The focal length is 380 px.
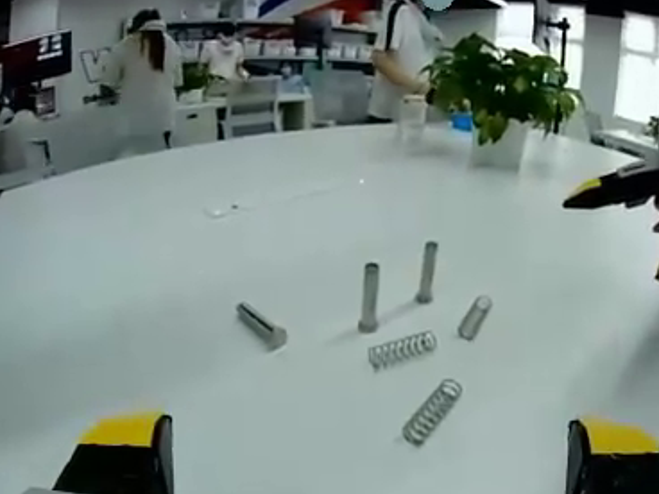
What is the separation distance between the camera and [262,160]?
870mm

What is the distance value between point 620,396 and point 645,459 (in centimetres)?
21.4

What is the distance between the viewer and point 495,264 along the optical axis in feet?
1.334

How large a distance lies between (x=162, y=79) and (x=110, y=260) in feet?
4.300

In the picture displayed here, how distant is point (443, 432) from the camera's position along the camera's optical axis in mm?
210

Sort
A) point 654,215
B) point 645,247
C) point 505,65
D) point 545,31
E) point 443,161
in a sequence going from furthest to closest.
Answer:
point 545,31
point 443,161
point 505,65
point 654,215
point 645,247

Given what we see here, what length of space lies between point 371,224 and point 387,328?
8.86 inches

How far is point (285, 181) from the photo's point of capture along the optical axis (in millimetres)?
701

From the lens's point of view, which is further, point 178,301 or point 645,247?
point 645,247

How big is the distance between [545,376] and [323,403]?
0.550 ft

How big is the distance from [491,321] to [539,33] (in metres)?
2.128

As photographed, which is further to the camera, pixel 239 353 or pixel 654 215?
pixel 654 215

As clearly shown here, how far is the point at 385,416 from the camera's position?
0.226m

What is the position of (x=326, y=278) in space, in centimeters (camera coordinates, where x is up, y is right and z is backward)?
(-3.2, -0.3, -38.3)

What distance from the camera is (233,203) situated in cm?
59.3

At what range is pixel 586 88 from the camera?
13.440ft

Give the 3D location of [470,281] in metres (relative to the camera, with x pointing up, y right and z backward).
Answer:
(-0.037, 0.145, -0.373)

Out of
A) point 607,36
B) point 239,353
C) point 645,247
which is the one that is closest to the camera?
point 239,353

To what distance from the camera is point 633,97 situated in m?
3.550

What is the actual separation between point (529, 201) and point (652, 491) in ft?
2.159

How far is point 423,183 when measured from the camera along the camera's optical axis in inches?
27.51

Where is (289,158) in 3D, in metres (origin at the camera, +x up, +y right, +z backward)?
(0.208, -0.098, -0.877)

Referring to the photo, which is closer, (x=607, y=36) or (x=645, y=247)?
(x=645, y=247)
